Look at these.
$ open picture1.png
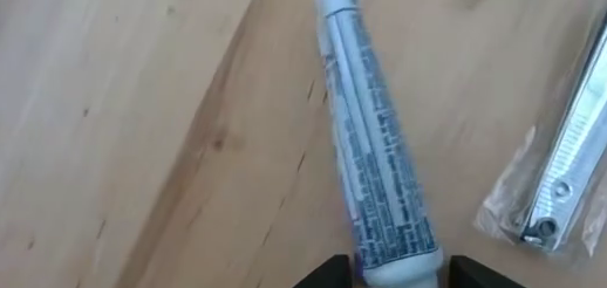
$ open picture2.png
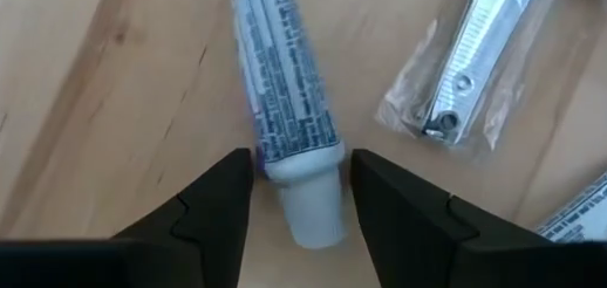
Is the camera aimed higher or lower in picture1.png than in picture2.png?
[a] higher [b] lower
a
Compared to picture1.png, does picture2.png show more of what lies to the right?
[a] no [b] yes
b
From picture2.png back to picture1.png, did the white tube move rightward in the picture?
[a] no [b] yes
b
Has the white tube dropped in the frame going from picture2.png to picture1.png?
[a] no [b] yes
b
